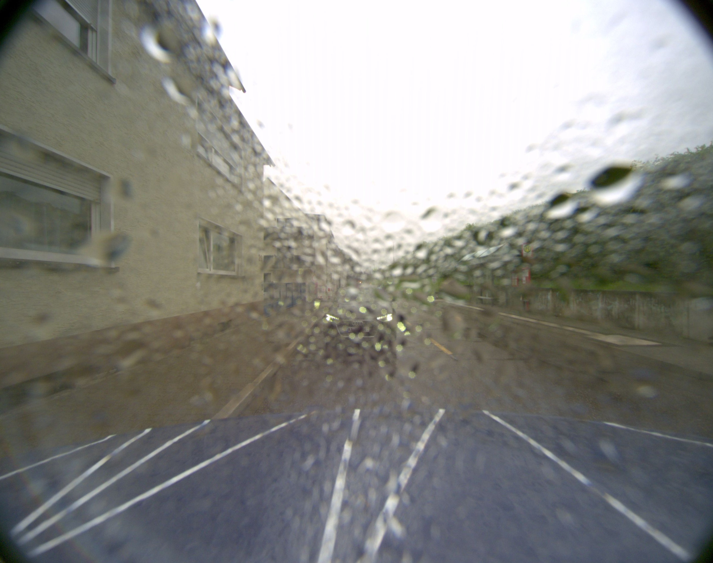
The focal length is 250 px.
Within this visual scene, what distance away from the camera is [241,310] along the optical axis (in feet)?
27.2

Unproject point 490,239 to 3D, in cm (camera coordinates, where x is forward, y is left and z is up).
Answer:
(1756, -929, 313)

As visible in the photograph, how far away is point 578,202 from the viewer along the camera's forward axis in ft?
34.9

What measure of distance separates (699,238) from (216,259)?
13.9m

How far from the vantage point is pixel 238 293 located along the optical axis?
26.6 ft

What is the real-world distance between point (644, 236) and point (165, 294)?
13789 mm

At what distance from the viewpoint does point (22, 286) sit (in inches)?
110

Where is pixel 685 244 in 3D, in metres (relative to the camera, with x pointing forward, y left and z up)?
(7.30, -9.56, 1.16)

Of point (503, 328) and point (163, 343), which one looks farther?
point (503, 328)

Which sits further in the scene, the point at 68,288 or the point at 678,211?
the point at 678,211

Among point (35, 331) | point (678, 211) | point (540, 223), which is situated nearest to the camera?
point (35, 331)

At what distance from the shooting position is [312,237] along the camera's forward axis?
25238mm

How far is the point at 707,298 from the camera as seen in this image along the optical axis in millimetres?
6423

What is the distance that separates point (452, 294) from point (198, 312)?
18134 millimetres

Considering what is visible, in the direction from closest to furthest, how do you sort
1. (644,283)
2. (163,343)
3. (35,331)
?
(35,331)
(163,343)
(644,283)

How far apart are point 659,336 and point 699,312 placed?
3.18 feet

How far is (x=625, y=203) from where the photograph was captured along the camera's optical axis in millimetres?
8684

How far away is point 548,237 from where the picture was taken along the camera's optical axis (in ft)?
40.3

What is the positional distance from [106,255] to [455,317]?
11592 millimetres

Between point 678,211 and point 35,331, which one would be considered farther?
point 678,211

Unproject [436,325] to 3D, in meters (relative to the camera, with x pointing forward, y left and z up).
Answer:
(9.49, -2.98, -1.55)

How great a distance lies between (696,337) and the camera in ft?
18.1

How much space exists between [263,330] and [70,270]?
5.17 m
